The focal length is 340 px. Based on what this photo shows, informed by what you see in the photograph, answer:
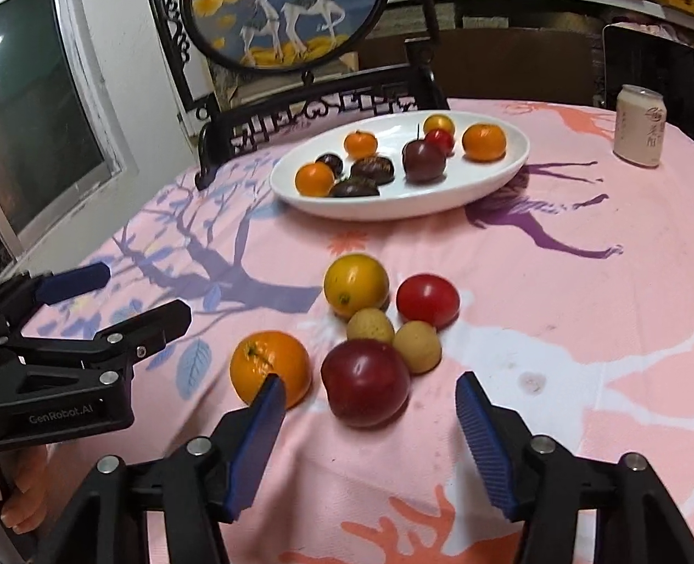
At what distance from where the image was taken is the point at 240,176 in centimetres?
44.8

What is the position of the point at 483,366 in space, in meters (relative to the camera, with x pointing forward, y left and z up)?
(0.152, -0.066, -0.041)

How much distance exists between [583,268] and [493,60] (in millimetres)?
1035

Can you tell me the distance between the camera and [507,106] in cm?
46.4

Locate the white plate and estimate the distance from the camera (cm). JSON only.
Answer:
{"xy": [487, 177], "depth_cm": 21.3}

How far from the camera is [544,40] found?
2.362ft

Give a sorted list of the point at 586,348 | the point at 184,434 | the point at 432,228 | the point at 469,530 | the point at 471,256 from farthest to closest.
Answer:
the point at 432,228, the point at 471,256, the point at 184,434, the point at 586,348, the point at 469,530

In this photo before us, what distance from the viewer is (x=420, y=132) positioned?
1.263 ft

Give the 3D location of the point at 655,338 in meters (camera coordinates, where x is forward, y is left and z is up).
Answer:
(0.124, -0.167, -0.030)

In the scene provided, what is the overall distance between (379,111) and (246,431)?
1.642 ft

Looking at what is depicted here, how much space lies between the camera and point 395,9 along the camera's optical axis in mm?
908

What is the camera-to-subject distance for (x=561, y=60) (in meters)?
0.73

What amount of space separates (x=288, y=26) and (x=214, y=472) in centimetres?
52.4

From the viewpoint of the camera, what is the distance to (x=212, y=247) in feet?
1.00

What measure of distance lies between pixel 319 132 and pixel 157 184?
1.05m

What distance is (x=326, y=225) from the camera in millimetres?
282

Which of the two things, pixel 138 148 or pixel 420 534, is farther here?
pixel 138 148

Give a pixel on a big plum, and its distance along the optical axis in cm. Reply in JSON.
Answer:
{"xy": [366, 383], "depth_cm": 13.0}

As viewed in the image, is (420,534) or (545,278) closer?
(420,534)

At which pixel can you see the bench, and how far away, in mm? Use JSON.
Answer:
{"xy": [322, 92], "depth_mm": 450}
